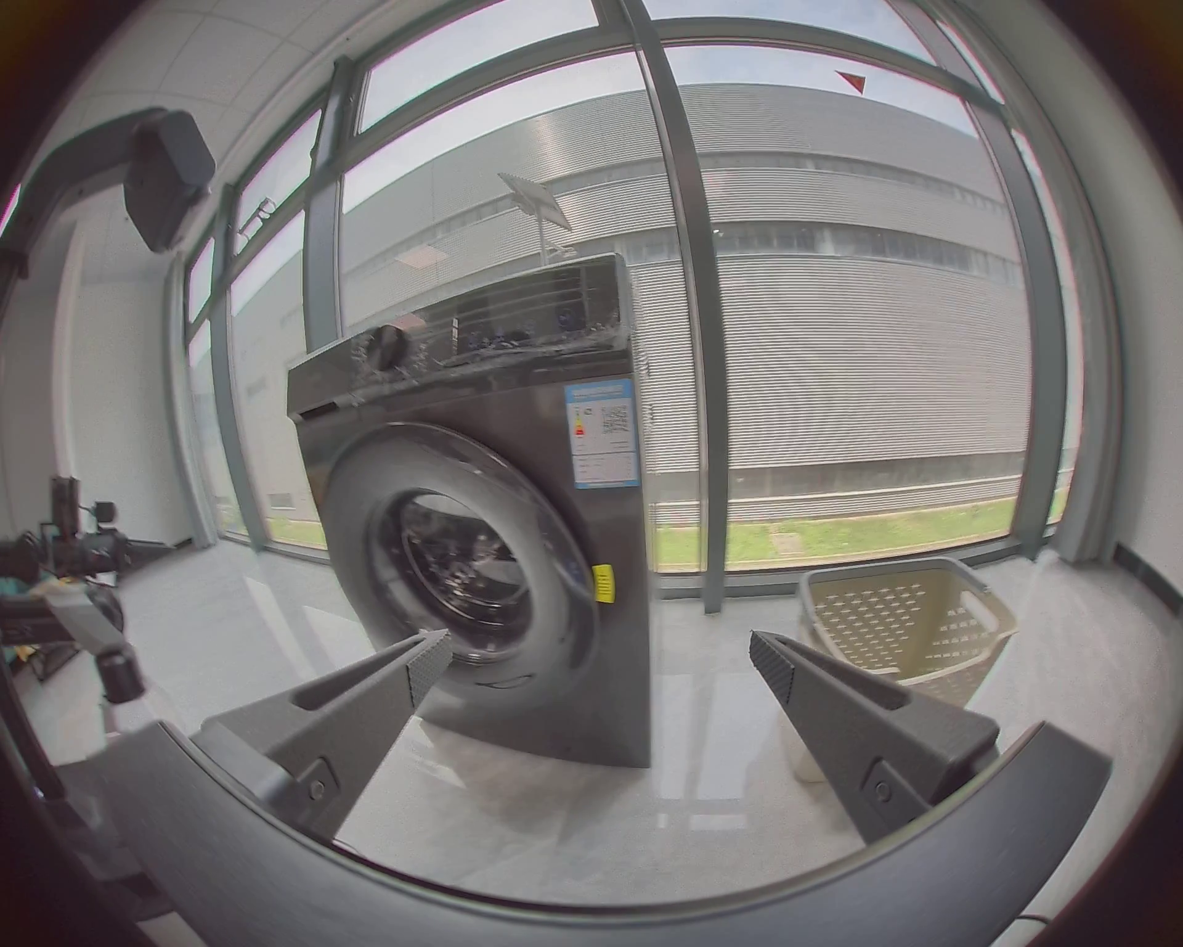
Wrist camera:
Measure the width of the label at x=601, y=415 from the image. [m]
0.067 m
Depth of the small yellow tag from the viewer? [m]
0.367 m
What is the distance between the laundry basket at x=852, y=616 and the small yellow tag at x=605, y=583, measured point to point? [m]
0.542 m
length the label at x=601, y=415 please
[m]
0.107 m
